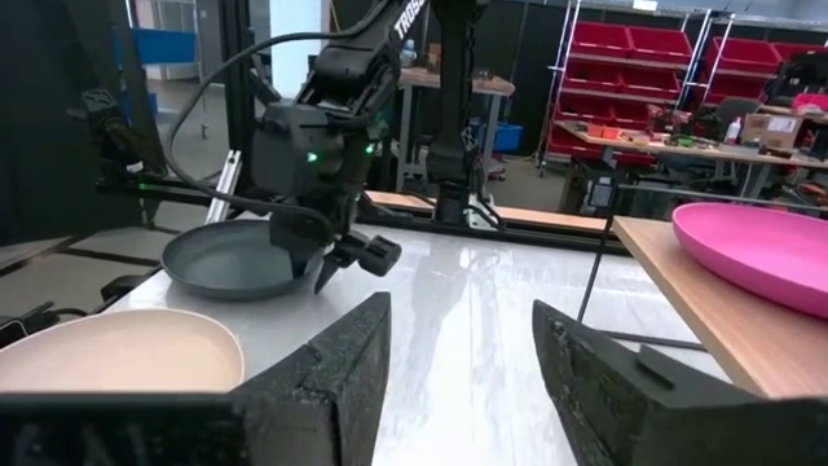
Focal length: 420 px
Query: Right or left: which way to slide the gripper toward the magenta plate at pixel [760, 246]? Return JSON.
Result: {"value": "right"}
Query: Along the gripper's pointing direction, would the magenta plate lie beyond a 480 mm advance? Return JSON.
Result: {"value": false}
